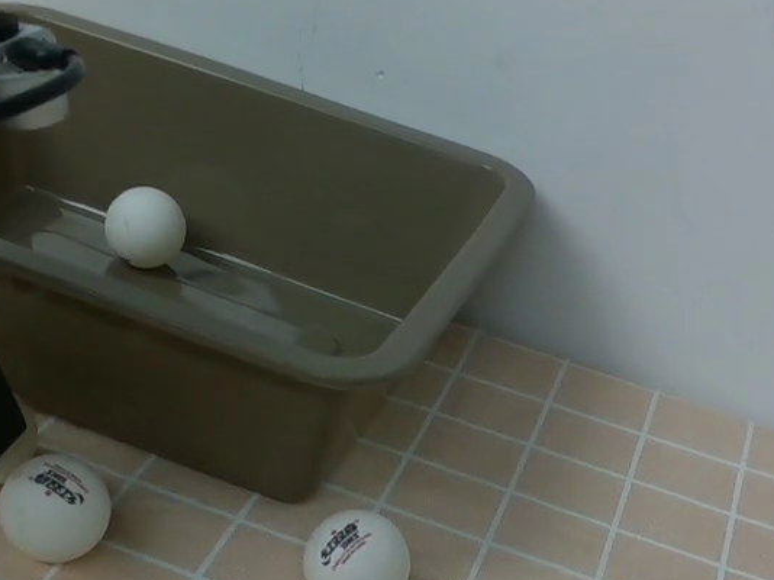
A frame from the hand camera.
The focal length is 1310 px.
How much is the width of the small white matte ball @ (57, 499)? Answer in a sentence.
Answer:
In reality, the small white matte ball @ (57, 499) is 38 mm wide.
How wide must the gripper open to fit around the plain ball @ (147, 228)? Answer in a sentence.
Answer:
For the plain ball @ (147, 228), the width is 40 mm.
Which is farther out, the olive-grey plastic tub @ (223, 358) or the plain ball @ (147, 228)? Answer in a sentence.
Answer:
Seen from the camera, of the olive-grey plastic tub @ (223, 358) and the plain ball @ (147, 228) the further one is the plain ball.
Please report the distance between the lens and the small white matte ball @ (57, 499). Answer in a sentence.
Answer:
In this image, the depth of the small white matte ball @ (57, 499) is roughly 470 mm.
